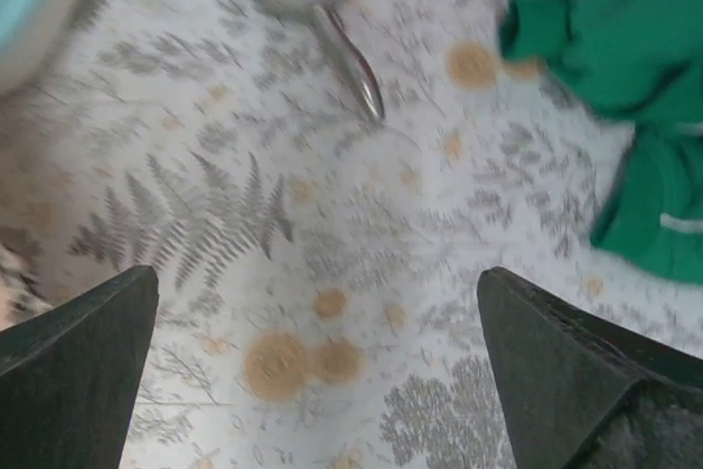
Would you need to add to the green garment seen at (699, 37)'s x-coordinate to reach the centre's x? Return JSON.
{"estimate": "no"}
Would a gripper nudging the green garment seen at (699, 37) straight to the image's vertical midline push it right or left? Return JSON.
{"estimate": "left"}
